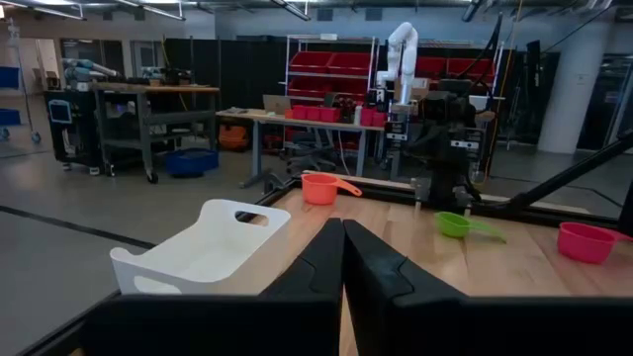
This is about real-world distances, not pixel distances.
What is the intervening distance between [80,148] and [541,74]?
6.025 m

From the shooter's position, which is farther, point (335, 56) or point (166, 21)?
point (166, 21)

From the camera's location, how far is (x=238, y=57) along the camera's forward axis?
4.132m

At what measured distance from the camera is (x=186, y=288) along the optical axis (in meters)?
0.280

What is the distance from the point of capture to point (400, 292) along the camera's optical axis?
60 millimetres

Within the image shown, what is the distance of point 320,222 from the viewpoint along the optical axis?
2.076 feet

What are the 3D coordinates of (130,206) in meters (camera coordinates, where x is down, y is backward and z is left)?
(0.222, -2.793, 1.655)

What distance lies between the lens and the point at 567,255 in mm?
556

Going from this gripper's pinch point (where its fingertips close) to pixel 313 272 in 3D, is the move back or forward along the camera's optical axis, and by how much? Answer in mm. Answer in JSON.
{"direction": "back", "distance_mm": 42}

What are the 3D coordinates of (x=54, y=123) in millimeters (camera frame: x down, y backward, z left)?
(-681, -3732, 3107)

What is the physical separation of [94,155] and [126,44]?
1919mm

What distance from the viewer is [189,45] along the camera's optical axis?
4221 mm

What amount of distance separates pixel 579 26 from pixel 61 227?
19.941 feet

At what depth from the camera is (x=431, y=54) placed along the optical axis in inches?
153.73

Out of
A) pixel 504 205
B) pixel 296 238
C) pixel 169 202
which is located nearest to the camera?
pixel 296 238

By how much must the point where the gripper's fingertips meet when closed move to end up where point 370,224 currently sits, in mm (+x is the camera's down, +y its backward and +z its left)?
(68, -521, -92)

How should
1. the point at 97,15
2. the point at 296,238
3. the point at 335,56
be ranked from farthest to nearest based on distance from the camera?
the point at 97,15
the point at 335,56
the point at 296,238

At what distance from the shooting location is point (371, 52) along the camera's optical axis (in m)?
3.601

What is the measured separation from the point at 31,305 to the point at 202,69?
3.413 meters

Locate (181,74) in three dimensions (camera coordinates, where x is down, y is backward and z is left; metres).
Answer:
(-1.329, -3.985, 1.715)

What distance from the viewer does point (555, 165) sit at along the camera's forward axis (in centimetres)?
416.7

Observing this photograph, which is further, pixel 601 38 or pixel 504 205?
pixel 601 38

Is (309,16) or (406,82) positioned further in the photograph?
(309,16)

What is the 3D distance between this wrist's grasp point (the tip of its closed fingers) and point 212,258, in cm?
39.8

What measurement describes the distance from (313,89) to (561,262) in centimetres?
359.1

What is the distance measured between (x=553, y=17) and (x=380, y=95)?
3105mm

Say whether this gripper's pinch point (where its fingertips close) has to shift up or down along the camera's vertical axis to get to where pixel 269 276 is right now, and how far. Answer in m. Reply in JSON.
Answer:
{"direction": "down", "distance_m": 0.103}
